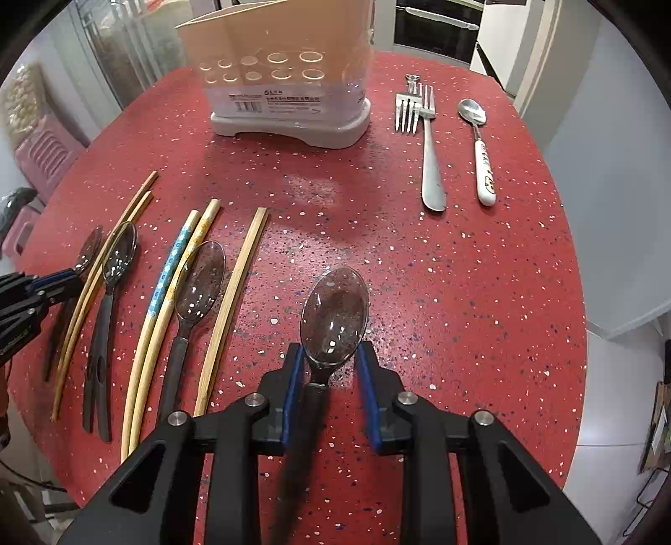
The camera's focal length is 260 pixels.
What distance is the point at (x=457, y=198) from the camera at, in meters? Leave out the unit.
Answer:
0.165
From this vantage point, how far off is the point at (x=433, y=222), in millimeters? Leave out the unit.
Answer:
157
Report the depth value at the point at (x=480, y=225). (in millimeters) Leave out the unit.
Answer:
155
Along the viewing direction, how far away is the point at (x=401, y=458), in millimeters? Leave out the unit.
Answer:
105
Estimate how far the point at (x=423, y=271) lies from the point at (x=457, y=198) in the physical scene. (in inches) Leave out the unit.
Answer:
2.8
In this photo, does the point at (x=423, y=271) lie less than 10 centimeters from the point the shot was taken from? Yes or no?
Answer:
No
